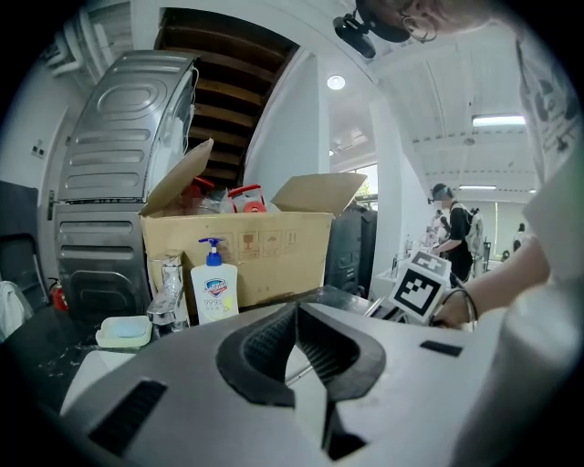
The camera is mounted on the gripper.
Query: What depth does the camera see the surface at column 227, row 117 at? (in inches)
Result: 46.5 inches
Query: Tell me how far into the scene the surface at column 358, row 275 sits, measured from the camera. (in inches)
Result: 48.4 inches
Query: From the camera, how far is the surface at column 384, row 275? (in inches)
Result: 31.3 inches
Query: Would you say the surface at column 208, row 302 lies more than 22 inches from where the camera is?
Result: nope
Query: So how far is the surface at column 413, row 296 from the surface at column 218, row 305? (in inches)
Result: 12.9 inches
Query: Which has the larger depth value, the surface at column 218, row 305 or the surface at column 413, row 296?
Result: the surface at column 218, row 305
